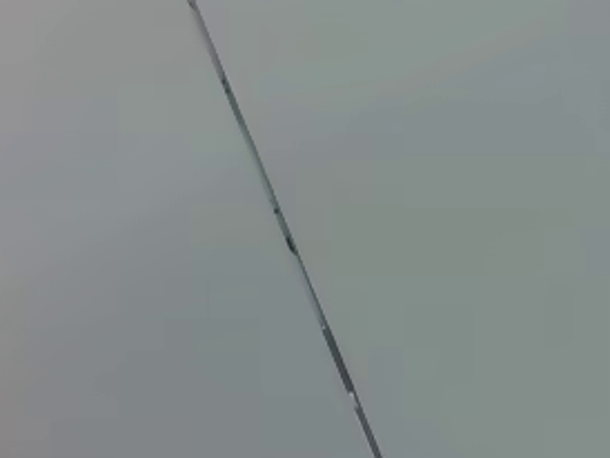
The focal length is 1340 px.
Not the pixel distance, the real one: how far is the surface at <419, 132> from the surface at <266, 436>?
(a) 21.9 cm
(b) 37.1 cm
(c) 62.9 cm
a
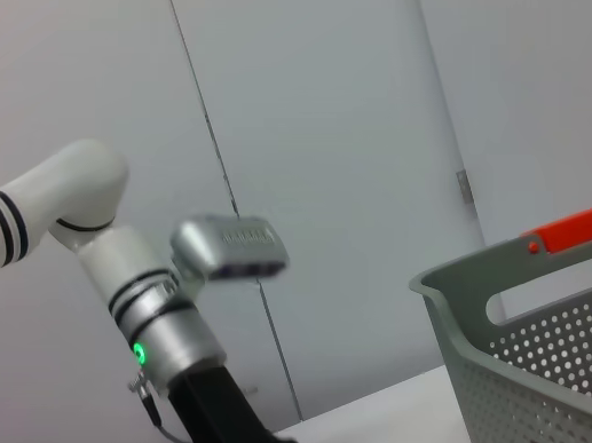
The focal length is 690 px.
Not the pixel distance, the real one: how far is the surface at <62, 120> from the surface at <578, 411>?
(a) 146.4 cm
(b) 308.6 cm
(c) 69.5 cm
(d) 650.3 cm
c
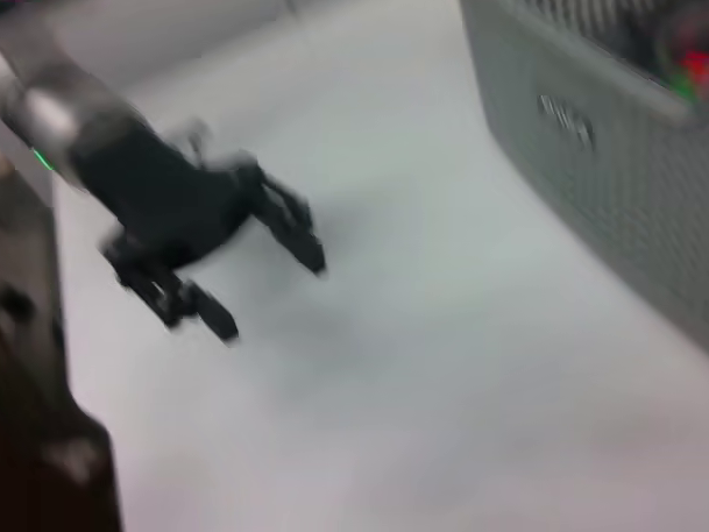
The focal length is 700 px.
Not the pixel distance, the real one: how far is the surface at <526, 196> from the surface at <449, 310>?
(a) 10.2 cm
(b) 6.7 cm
a
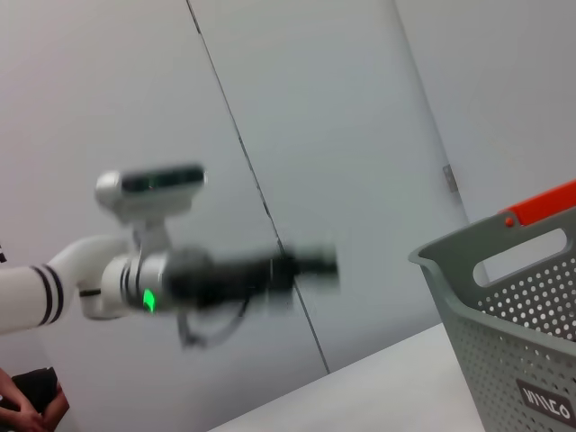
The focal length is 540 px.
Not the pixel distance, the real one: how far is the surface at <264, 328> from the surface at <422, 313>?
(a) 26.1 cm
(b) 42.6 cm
a
